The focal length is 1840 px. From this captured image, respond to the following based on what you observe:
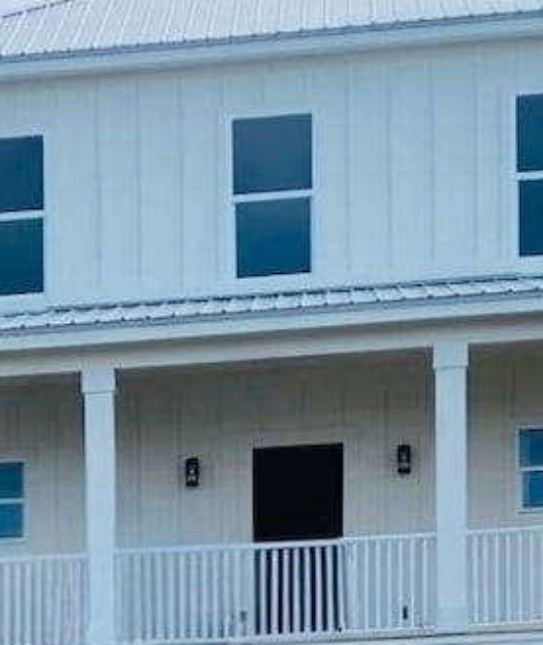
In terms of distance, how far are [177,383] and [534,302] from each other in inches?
149

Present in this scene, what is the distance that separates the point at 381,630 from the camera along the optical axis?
14413mm

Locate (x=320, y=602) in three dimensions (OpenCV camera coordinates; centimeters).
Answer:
(39, 226, 1478)

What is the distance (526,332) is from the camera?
47.8 ft

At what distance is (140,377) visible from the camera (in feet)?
53.3

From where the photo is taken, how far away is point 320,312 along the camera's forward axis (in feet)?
48.0

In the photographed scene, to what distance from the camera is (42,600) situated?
15640 millimetres

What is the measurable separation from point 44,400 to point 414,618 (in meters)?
4.13

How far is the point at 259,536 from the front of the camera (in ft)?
54.1

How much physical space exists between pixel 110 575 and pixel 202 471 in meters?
2.13

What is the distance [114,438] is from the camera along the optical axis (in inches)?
609

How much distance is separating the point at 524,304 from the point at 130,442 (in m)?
4.22

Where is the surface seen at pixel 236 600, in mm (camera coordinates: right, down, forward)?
(-297, 2346, 15486)

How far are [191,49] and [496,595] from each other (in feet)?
18.8

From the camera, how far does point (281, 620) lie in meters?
15.4

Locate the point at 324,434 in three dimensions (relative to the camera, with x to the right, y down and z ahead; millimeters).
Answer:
(475, 1002, 16456)

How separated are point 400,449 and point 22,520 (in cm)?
351

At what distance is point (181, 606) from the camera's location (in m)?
15.3
